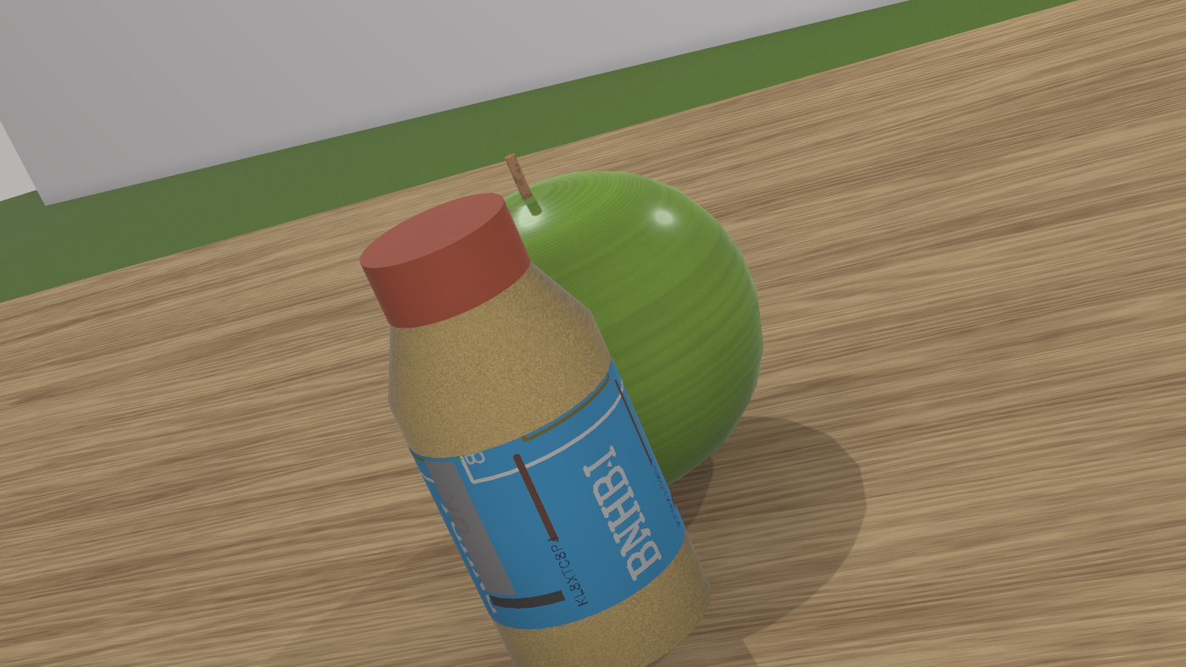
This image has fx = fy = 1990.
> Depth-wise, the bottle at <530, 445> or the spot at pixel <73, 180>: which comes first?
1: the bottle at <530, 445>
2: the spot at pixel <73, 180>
1
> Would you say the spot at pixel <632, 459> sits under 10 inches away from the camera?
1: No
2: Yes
1
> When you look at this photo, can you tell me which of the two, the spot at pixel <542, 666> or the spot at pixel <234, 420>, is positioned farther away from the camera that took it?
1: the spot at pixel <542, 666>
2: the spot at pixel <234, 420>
2
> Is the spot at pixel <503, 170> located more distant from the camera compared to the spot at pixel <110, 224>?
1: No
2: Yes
1
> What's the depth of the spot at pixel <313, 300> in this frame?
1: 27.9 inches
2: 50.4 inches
1
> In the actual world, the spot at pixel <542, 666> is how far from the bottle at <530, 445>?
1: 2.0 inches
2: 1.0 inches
1
